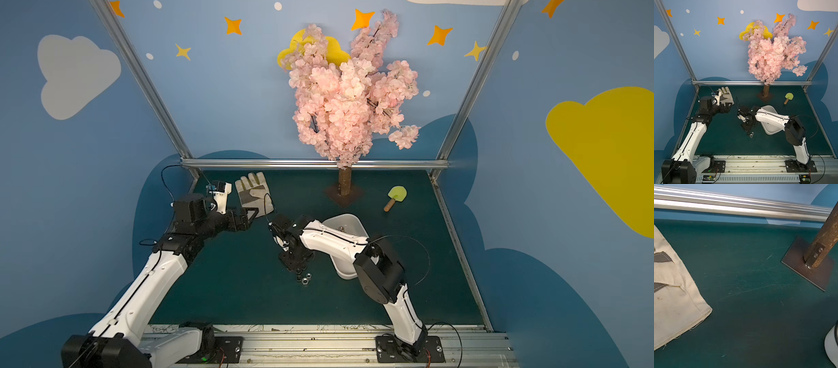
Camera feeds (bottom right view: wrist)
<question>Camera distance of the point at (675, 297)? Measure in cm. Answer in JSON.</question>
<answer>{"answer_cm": 34.6}</answer>
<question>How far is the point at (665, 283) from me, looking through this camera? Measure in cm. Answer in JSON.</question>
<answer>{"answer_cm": 35.5}</answer>
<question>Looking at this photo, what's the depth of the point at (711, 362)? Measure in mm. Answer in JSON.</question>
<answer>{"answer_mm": 303}</answer>
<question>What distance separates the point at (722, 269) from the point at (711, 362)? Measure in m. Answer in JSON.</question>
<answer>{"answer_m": 0.181}</answer>
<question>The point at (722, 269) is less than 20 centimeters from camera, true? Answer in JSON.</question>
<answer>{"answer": false}</answer>
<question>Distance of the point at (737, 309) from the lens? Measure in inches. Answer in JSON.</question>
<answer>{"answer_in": 14.5}</answer>
